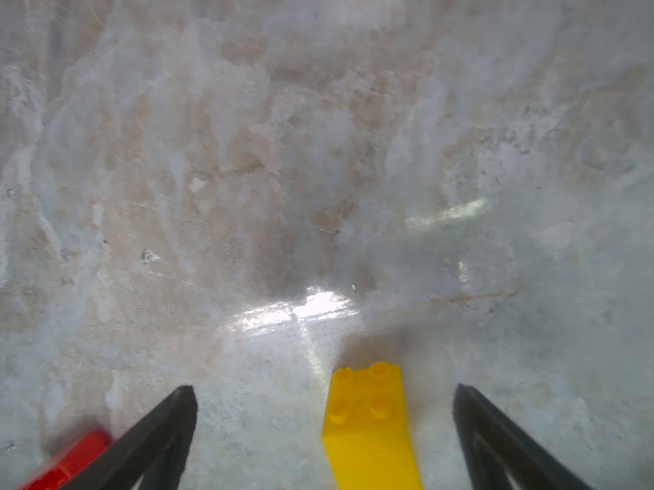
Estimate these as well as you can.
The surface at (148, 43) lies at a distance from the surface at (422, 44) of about 99 millimeters.
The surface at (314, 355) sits 129 millimeters from the camera.
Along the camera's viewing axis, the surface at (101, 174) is 121 millimeters out.
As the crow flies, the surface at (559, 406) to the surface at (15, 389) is 300 millimeters.
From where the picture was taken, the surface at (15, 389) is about 173 millimeters away.
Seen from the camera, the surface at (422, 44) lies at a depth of 89 millimeters.
